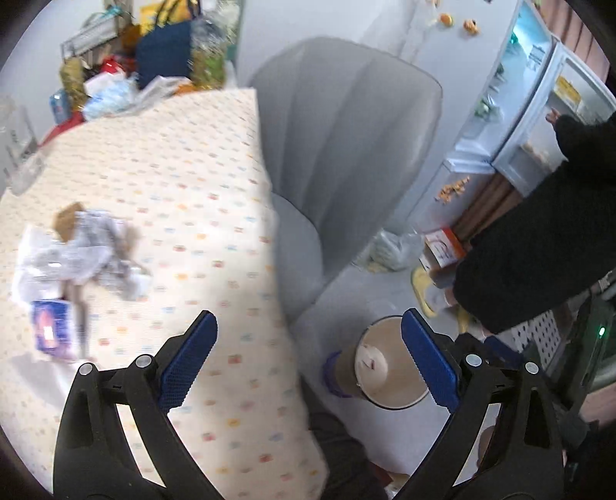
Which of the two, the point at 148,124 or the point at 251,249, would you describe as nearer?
the point at 251,249

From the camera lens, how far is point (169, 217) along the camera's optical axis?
0.741 feet

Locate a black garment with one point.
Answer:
(539, 239)

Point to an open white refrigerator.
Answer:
[531, 96]

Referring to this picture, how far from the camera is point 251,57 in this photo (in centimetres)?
68.3

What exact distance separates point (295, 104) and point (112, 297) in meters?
0.54

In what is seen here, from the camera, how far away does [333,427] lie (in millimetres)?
201

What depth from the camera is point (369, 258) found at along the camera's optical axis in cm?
104.8

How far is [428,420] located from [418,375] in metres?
0.50

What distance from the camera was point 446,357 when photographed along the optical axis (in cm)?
6.7

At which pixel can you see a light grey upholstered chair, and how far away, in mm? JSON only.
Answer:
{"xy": [347, 135], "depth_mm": 458}

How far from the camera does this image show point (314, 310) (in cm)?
95.2

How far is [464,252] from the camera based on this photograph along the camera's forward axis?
1145 mm

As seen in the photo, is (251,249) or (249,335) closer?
(249,335)

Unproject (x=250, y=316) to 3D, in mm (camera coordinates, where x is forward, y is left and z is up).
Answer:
(189, 48, -58)

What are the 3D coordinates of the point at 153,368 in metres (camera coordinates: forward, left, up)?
(0.061, 0.053, -0.042)

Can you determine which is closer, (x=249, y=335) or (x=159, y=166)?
(x=249, y=335)

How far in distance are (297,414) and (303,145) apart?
0.55m

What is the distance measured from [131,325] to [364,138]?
1.555 ft

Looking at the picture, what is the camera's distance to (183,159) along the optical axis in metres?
0.28
